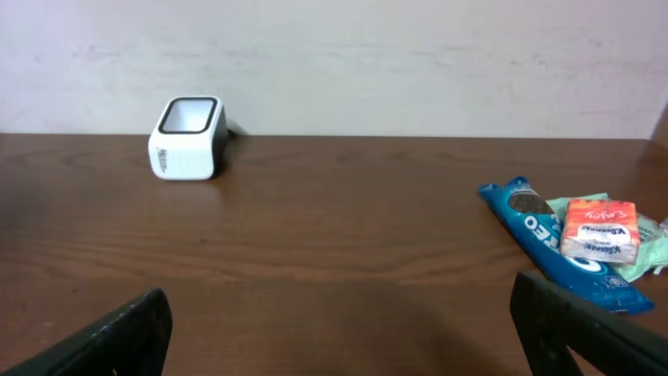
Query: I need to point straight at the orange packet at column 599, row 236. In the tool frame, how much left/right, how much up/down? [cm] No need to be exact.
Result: Right: 24 centimeters; down: 9 centimeters.
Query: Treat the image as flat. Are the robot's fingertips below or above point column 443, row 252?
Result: Below.
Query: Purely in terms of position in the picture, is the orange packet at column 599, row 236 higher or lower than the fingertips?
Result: Higher.
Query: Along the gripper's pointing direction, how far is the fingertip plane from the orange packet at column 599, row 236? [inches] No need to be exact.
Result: 7 inches.
